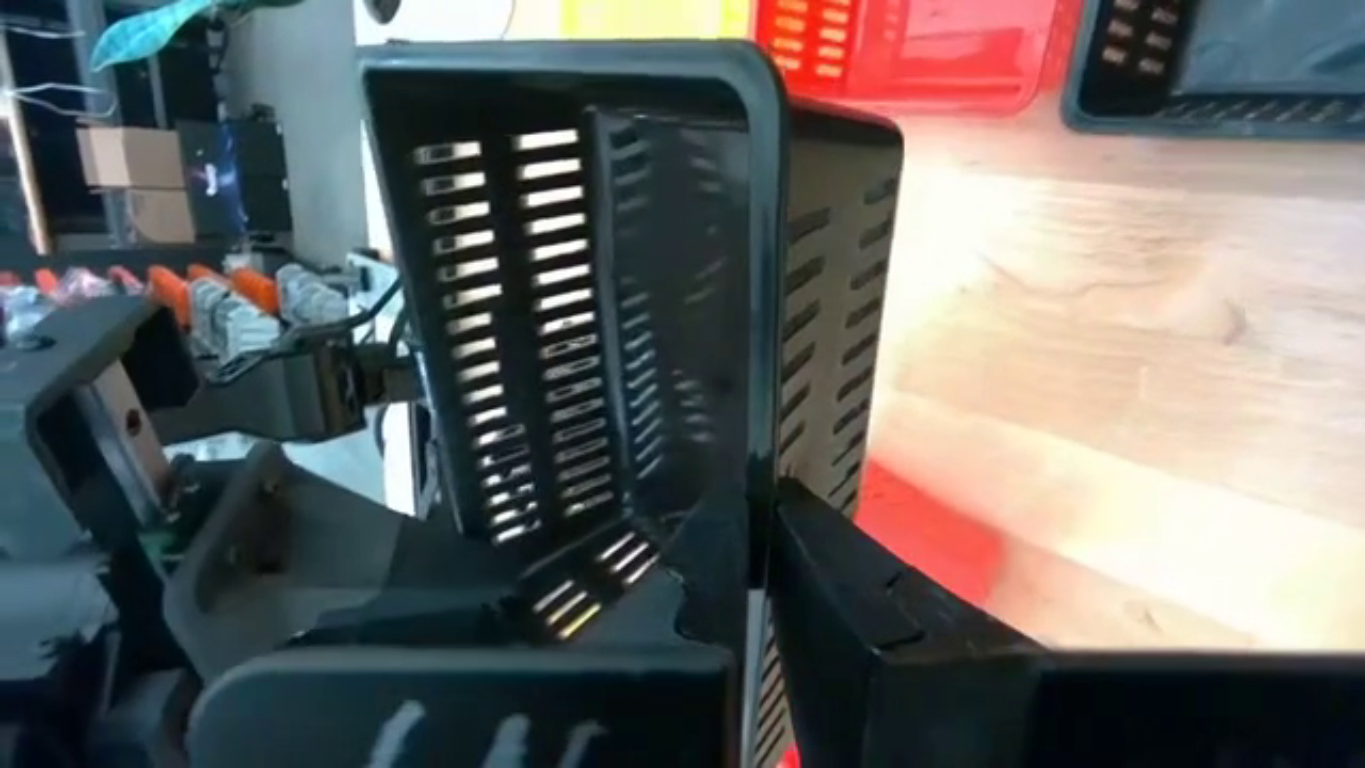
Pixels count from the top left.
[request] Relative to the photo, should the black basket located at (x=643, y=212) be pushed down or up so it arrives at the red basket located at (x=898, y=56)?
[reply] up
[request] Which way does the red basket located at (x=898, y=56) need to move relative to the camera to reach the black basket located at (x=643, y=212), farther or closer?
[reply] closer
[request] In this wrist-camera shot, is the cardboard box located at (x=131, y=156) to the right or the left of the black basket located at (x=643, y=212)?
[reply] left
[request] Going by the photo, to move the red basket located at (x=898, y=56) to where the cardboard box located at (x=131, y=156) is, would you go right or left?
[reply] left
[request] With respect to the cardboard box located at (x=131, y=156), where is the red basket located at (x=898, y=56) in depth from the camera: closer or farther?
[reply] closer
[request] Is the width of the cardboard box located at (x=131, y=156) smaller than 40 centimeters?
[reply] yes
